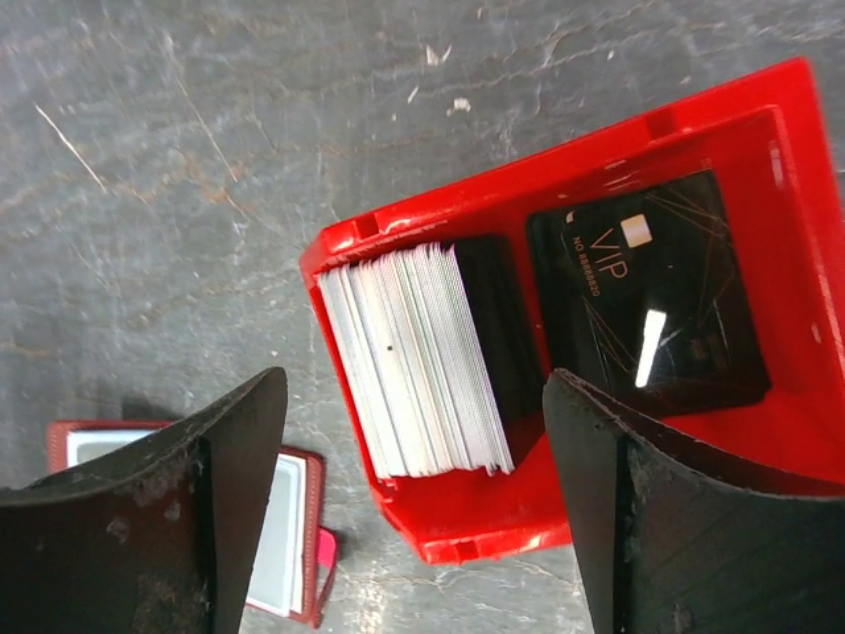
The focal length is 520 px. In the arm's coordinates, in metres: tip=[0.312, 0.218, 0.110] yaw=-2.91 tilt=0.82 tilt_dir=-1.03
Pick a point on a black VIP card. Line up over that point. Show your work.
Black VIP card: at (647, 313)
Where the gripper would land: (448, 354)
Error right in the picture: about 0.070 m
Error up in the picture: about 0.012 m
Picture right, in the arm's axes = (cos(yaw), sin(yaw)) = (cos(-2.91), sin(-2.91)) = (-0.973, -0.230)
Picture up, in the arm's axes = (-sin(yaw), cos(yaw)) = (0.230, -0.973)
Move = error right * picture right + error up * picture up = 0.070 * (-0.973, -0.230) + 0.012 * (0.230, -0.973) = (-0.065, -0.028) m
Target = tip + move = (0.312, 0.218) + (-0.065, -0.028) = (0.247, 0.190) m
Distance to move = sqrt((-0.065)^2 + (-0.028)^2) = 0.071 m
Lined up before the move (within 0.02 m)? 0.071 >= 0.02, so no
